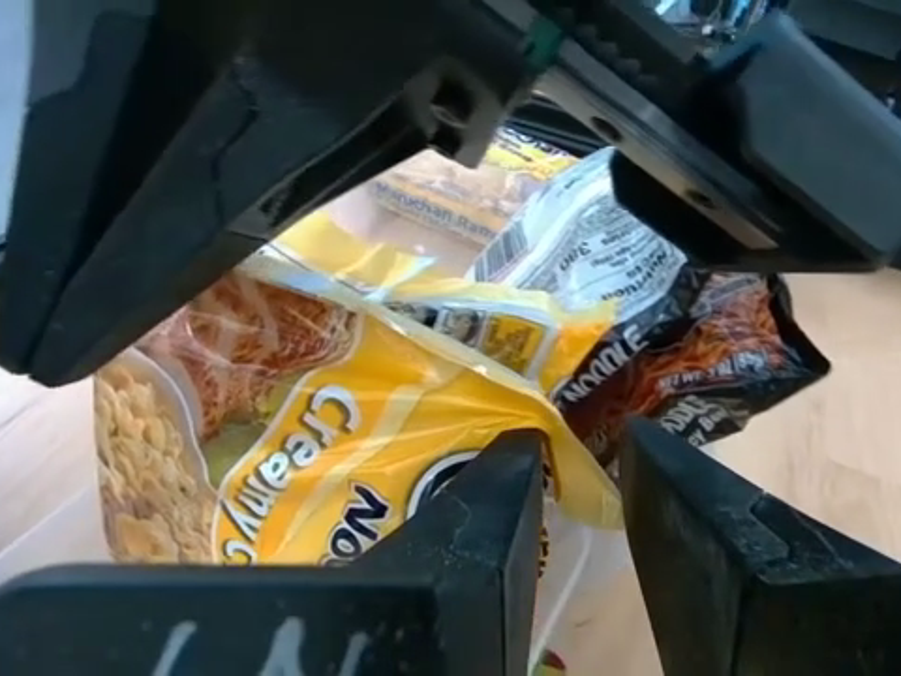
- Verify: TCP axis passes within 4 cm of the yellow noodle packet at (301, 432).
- no
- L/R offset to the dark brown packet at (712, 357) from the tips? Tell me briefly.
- 3.8 cm right, more or less.
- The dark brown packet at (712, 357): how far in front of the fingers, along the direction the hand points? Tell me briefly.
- Something like 5.2 cm.
